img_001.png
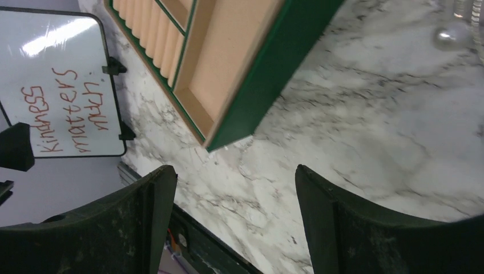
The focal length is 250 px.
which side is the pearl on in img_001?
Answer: right
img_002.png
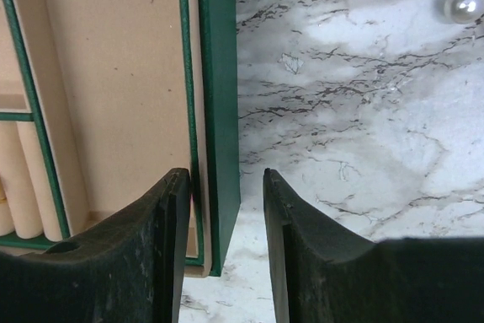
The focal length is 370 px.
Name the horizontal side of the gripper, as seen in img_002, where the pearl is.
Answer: right
